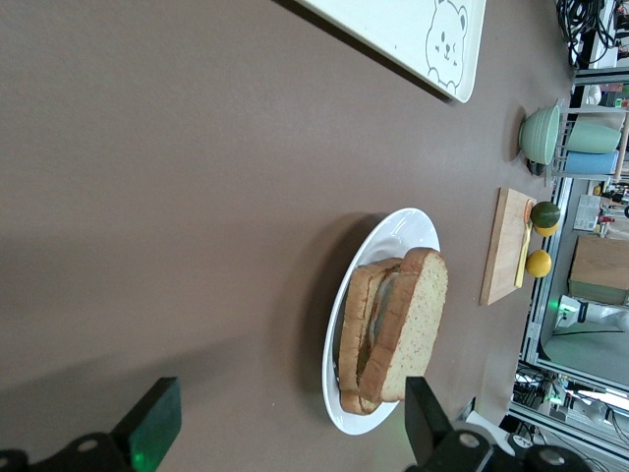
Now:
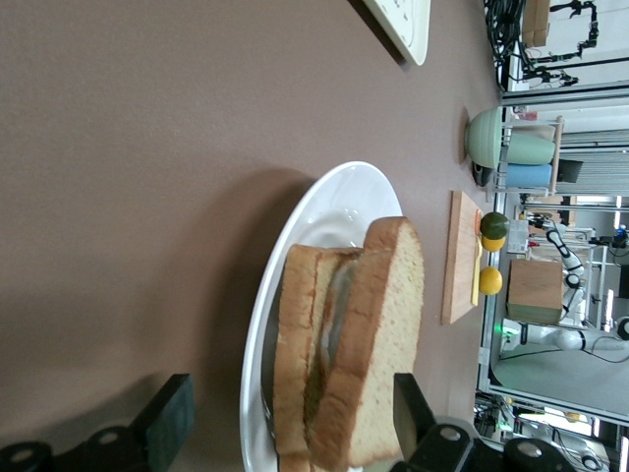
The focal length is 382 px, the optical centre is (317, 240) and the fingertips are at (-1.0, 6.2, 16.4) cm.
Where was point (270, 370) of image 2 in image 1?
[338, 341]
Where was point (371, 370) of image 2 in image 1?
[398, 347]
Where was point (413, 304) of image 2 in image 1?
[435, 304]
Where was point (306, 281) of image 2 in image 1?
[362, 293]
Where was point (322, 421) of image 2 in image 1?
[367, 373]
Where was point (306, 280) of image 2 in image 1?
[362, 292]
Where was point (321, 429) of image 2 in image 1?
[366, 378]
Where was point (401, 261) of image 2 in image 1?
[425, 278]
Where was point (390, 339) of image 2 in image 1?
[413, 329]
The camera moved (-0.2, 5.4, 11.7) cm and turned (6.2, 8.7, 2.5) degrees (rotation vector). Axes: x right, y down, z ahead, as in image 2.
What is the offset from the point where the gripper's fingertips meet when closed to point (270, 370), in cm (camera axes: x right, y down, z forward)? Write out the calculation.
Match in image 1: (338, 341)
Lens distortion: small
With the camera's turn undone = (338, 341) rotated by (-6.2, -8.7, -2.5) degrees = (285, 387)
Shift in y = 387 - 370 = 17 px
Pixels from centre = 387 - 240 = 147 px
Depth = (focal length · move down - pixels from centre · move ahead) / shift = (382 · 5.4 - 147 · 11.7) / 17 = (2062.8 - 1719.9) / 17 = 342.9 / 17 = 20.2 cm
Right of the camera = (x - centre x) · depth / focal length = (270 - 317) · 20.2 / 382 = -2.5 cm
Down from the camera = (y - centre y) · depth / focal length = (370 - 240) · 20.2 / 382 = 6.9 cm
Offset = (right, down, depth) - fingertips = (-2.5, 6.9, 20.2) - (-1.0, 6.2, 16.4) = (-1.5, 0.7, 3.8) cm
Between the fingers? no
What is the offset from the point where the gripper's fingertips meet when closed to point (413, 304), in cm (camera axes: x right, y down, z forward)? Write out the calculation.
Match in image 1: (435, 304)
Lens distortion: small
With the camera's turn undone = (435, 304) rotated by (-6.2, -8.7, -2.5) degrees = (379, 340)
Shift in y = 340 - 304 = 36 px
Pixels from centre = 340 - 240 = 100 px
Depth = (focal length · move down - pixels from centre · move ahead) / shift = (382 · 5.4 - 100 · 11.7) / 36 = (2062.8 - 1170) / 36 = 892.8 / 36 = 24.8 cm
Right of the camera = (x - centre x) · depth / focal length = (413 - 317) · 24.8 / 382 = 6.2 cm
Down from the camera = (y - centre y) · depth / focal length = (304 - 240) · 24.8 / 382 = 4.2 cm
Offset = (right, down, depth) - fingertips = (6.2, 4.2, 24.8) - (-1.0, 6.2, 16.4) = (7.2, -2.0, 8.4) cm
Between the fingers? no
